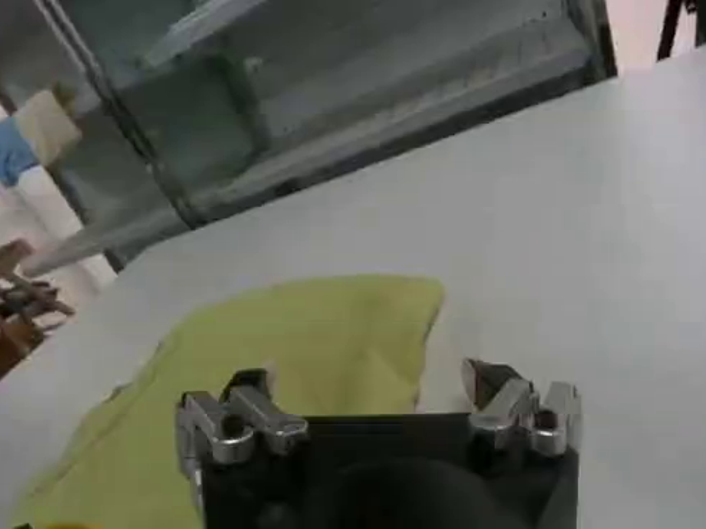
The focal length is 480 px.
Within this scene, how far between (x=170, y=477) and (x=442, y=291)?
20.0 centimetres

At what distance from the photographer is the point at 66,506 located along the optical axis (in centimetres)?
29.7

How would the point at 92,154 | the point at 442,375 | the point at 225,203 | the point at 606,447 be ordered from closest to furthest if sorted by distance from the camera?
the point at 606,447 → the point at 442,375 → the point at 225,203 → the point at 92,154

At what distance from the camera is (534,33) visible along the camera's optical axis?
1073 millimetres

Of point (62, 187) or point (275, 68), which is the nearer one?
point (275, 68)

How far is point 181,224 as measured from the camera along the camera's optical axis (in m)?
1.298

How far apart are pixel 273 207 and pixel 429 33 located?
83.2cm

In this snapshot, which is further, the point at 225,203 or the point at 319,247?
the point at 225,203

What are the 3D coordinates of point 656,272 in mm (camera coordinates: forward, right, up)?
(242, 158, -4)

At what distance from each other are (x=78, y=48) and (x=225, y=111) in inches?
16.41

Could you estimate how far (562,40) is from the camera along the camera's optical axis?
0.935m

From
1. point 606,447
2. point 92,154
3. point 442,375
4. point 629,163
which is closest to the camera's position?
point 606,447

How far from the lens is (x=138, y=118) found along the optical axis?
3.618 ft

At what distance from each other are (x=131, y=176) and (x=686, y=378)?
76.15 inches

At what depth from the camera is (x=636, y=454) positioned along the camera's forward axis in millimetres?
172

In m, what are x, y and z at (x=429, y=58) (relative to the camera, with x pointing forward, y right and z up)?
(1.275, 0.205, 0.550)

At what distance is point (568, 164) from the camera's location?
38.0 cm

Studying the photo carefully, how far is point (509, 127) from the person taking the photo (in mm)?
507

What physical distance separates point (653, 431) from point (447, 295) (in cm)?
15.1

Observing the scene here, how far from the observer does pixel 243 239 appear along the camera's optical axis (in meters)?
0.613

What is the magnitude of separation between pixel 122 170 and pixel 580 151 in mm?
1794

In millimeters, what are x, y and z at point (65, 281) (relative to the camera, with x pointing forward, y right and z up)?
(2338, -1404, -81)
